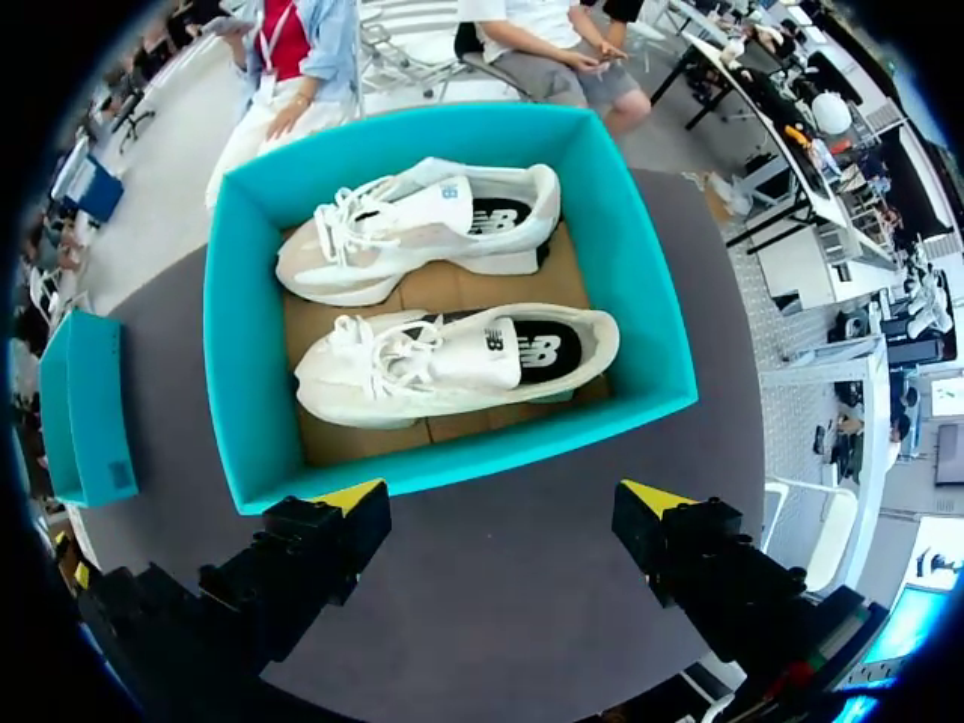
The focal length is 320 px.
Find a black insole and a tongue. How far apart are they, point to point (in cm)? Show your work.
Black insole: at (550, 347), depth: about 30.0 cm
Tongue: at (479, 357), depth: about 23.0 cm
Difference in the image plane: about 6.3 cm
Depth difference = 30.0 - 23.0 = 7.0 cm
Distance = sqrt(difference in the image plane^2 + depth difference^2) = sqrt(6.3^2 + 7.0^2) = 9.4 cm
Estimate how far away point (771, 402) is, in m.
1.404
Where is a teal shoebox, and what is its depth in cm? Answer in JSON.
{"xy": [273, 195], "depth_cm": 22.4}
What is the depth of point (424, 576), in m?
0.305
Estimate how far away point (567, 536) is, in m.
0.338
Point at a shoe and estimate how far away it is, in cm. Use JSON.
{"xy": [484, 219], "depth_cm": 29.6}
